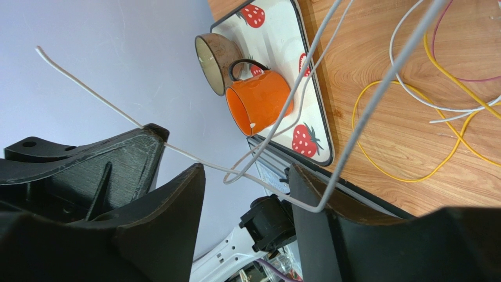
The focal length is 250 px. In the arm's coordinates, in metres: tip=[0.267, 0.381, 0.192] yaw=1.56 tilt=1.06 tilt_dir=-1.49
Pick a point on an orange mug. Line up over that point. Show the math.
Orange mug: pixel (256, 94)
Going straight down, the gripper lands at: (441, 70)
Gap right in the picture: about -0.175 m
Gap up in the picture: about -0.144 m
Picture right, in the arm's axes = (cos(yaw), sin(yaw)) = (cos(1.56), sin(1.56)) = (0.011, 1.000)
Picture up, in the arm's axes = (-sin(yaw), cos(yaw)) = (-1.000, 0.011)
Move = gap right * picture right + gap up * picture up = -0.175 * (0.011, 1.000) + (-0.144) * (-1.000, 0.011) = (0.142, -0.177) m
New position = tip + move = (0.267, 0.381) + (0.142, -0.177) = (0.409, 0.204) m
Distance to move = sqrt(0.142^2 + (-0.177)^2) = 0.227 m
Already lined up (within 0.02 m)? 0.227 >= 0.02, so no
